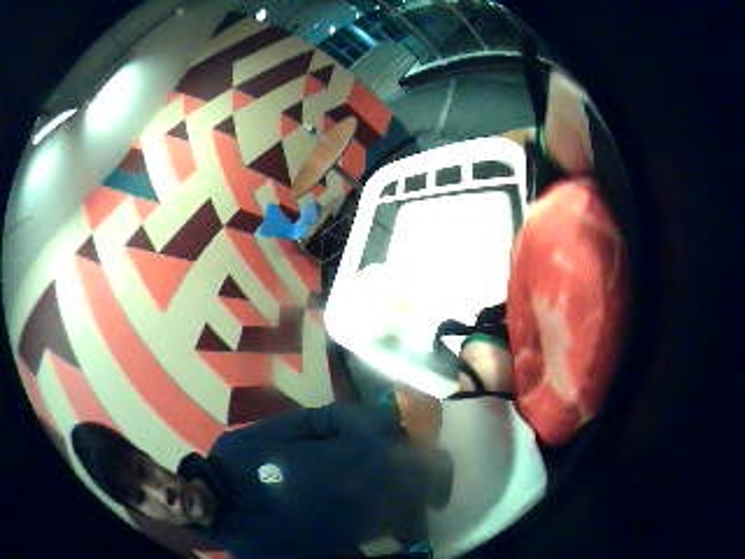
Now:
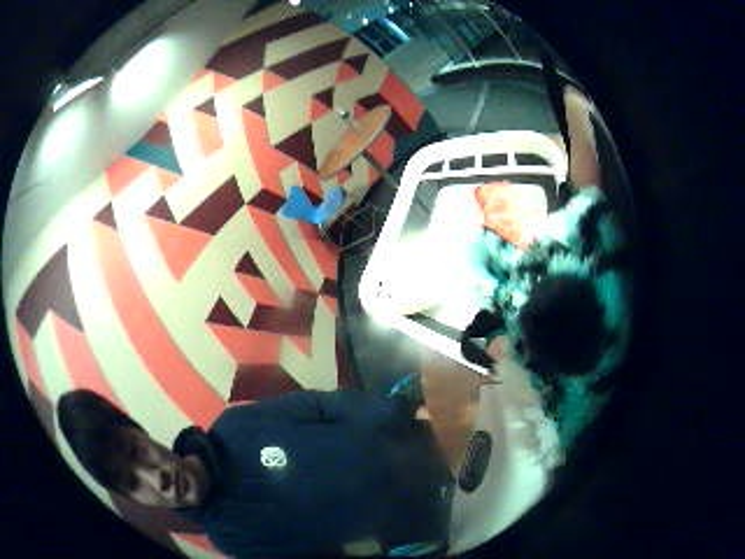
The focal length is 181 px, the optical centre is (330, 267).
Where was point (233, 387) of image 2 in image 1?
[229, 411]
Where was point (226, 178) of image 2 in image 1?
[203, 201]
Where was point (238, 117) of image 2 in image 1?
[210, 139]
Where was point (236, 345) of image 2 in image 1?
[227, 370]
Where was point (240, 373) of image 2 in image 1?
[235, 397]
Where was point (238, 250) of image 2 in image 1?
[220, 274]
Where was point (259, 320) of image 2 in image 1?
[247, 342]
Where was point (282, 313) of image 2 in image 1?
[270, 332]
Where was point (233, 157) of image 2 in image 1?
[208, 180]
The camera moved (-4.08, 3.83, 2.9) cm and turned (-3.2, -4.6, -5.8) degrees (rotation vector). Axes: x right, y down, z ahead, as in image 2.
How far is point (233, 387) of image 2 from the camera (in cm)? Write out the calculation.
Same point in image 1: (229, 411)
Lens distortion: too large to triangulate
Depth by eye ≈ 92.3 cm
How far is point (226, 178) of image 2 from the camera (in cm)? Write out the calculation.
Same point in image 1: (203, 201)
Lens distortion: too large to triangulate
Depth by eye ≈ 167.2 cm
